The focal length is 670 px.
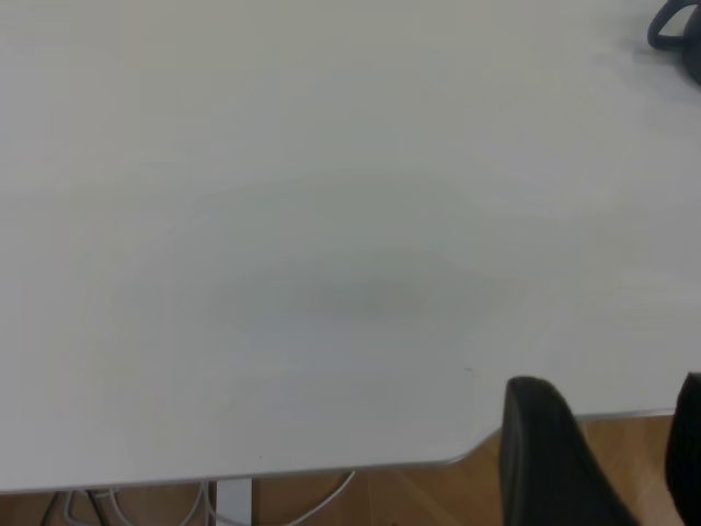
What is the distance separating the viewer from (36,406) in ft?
1.45

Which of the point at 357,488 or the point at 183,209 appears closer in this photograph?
the point at 183,209

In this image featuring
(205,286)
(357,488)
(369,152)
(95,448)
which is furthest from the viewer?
(357,488)

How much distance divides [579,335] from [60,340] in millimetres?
357

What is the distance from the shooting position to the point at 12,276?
48.5cm

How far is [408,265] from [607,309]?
144 mm

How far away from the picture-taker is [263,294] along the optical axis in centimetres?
48.0

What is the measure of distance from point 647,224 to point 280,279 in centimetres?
27.9

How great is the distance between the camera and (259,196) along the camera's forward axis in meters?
0.52

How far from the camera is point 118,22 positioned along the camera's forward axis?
0.60 meters

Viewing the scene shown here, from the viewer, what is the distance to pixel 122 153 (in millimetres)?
534

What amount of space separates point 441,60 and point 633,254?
230mm

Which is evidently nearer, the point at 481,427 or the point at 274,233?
the point at 481,427

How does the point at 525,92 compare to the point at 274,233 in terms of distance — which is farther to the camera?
the point at 525,92

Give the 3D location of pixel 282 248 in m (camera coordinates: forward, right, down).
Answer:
(0.497, -0.056, -0.017)

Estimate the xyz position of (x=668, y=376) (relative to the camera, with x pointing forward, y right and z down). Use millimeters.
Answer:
(455, 209, 71)

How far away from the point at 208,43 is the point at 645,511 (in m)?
1.08

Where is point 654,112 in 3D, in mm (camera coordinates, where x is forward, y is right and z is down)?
(562, 246, -132)

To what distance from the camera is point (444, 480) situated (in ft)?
4.05

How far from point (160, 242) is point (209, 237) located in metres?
0.04

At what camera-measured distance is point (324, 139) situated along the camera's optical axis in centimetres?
54.4

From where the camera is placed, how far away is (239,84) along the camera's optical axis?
56.7 centimetres

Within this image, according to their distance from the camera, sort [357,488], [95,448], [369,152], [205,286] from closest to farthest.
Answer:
[95,448], [205,286], [369,152], [357,488]
